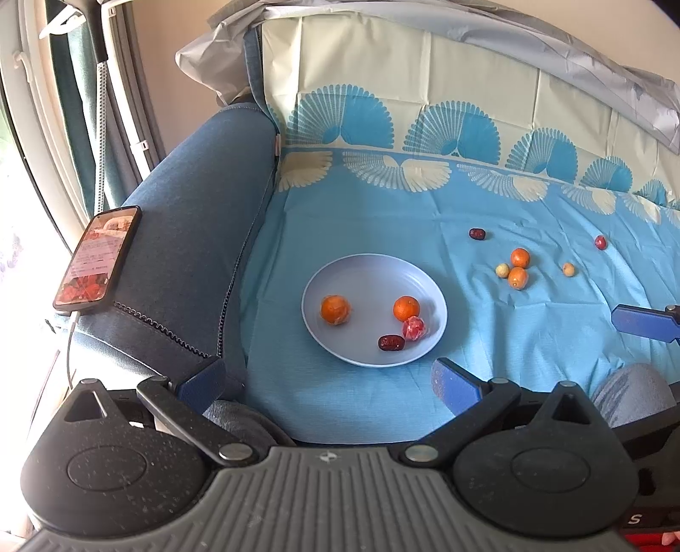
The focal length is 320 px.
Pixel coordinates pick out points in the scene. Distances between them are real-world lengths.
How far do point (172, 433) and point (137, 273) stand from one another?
0.267 m

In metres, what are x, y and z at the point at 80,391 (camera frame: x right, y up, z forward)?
(-0.080, -0.034, 0.073)

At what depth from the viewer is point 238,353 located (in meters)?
0.356

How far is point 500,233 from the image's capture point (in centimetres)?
56.1

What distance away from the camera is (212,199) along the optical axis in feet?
1.351

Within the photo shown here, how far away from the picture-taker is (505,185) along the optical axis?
68.6 centimetres

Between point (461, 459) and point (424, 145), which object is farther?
point (424, 145)

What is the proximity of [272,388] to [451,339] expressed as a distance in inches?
9.51

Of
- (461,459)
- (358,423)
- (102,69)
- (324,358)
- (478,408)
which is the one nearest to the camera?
(461,459)

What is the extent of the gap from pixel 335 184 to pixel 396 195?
13.8 centimetres

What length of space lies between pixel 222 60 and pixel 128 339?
0.696 meters

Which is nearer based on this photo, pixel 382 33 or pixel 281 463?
pixel 281 463

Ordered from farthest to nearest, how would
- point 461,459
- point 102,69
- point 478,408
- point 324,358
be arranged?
point 102,69 → point 324,358 → point 478,408 → point 461,459

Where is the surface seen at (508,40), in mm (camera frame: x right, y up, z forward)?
(437, 601, 509)

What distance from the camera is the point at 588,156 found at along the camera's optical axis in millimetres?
660

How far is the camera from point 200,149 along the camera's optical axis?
1.567ft

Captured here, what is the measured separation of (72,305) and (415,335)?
39.1 centimetres

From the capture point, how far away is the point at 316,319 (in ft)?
1.344

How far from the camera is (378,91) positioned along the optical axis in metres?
0.640

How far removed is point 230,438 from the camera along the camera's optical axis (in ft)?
0.214

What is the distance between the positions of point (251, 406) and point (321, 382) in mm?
87

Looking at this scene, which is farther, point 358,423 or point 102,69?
point 102,69

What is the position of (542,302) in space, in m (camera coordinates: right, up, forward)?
(0.349, -0.030, 0.437)
